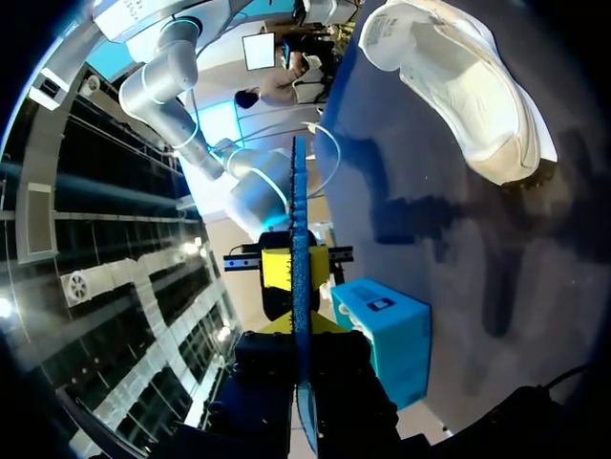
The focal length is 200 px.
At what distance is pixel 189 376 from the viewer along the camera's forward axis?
150.96 inches

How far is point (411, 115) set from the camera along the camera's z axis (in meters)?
0.266

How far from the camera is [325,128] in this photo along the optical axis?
2.366 feet

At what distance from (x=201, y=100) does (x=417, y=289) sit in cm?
278.5

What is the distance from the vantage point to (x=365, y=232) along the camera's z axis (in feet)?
2.036

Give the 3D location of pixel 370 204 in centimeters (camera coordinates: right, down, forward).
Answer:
(18.6, -8.3, 53.4)

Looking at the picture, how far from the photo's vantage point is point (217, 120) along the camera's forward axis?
1.479 metres

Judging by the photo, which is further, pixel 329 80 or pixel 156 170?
pixel 156 170

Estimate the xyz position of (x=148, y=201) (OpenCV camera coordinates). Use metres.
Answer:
(-4.177, -0.884, 4.206)

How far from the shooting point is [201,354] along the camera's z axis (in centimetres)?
480.0

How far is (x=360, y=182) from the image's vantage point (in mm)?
561

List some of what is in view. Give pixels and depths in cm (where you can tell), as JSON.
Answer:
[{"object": "shoe", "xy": [458, 86]}, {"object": "insole", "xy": [301, 220], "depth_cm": 8.9}]

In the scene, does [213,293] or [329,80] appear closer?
[329,80]

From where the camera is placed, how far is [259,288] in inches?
98.60

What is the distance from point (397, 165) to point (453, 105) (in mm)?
242

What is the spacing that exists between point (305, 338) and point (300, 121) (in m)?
2.224

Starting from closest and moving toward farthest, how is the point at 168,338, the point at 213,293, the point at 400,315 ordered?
the point at 400,315 < the point at 168,338 < the point at 213,293

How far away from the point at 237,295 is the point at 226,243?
72.0 centimetres
